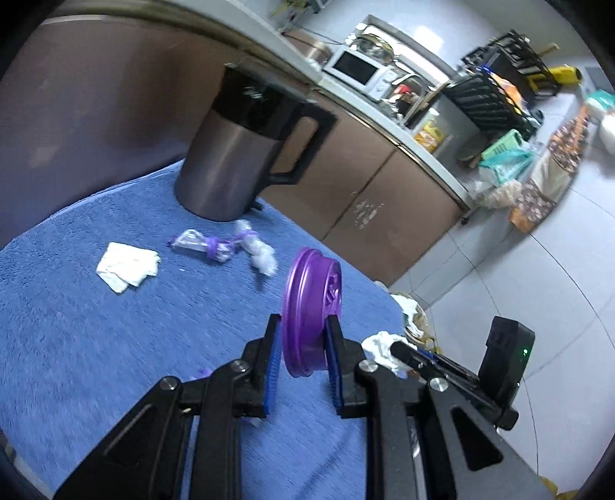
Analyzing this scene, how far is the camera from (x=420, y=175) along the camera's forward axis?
0.91 m

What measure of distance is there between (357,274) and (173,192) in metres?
0.41

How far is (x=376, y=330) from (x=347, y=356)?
0.35 meters

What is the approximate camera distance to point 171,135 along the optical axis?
359mm

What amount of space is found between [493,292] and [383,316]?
24.41 inches

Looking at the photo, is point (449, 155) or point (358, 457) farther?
point (449, 155)

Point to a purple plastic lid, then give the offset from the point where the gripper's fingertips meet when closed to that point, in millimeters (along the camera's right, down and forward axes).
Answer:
[309,307], offset (3, -10, -11)

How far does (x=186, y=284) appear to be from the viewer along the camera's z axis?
0.27 metres

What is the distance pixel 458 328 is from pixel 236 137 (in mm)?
975

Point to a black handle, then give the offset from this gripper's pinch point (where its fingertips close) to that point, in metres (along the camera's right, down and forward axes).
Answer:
[314,147], offset (0.019, -0.222, 0.233)

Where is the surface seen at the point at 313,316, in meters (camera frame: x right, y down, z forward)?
(0.005, 0.029, 0.117)

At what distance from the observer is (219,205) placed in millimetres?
361

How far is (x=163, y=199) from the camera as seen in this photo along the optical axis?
33.3 cm

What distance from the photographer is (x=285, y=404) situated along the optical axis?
230mm

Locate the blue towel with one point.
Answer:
[115,339]

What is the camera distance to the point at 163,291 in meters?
0.24

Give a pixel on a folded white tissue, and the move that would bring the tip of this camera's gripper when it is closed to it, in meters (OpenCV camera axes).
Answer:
[128, 265], offset (-0.202, -0.027, 0.089)

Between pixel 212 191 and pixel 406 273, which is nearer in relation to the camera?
pixel 212 191

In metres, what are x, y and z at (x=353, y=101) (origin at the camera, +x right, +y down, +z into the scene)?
(0.209, -0.664, 0.820)

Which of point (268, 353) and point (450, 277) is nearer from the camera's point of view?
point (268, 353)

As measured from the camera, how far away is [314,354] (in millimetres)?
122
